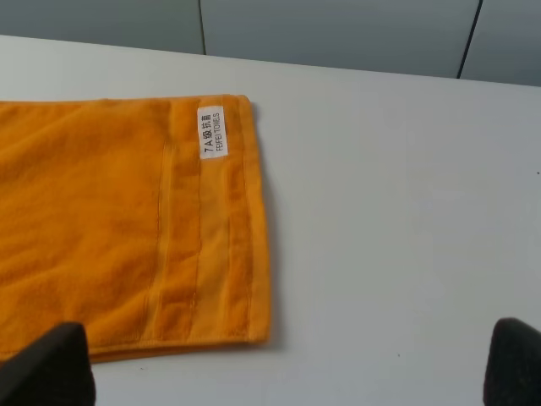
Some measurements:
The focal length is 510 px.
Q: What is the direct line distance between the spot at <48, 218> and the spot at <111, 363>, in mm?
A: about 148 mm
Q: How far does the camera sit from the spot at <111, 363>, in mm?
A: about 377 mm
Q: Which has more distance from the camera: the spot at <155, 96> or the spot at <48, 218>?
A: the spot at <155, 96>
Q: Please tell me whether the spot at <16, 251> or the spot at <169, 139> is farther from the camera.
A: the spot at <169, 139>
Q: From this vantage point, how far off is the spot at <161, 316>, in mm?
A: about 391 mm
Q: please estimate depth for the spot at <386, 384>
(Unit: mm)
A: about 368 mm
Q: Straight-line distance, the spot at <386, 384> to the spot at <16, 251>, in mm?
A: about 310 mm
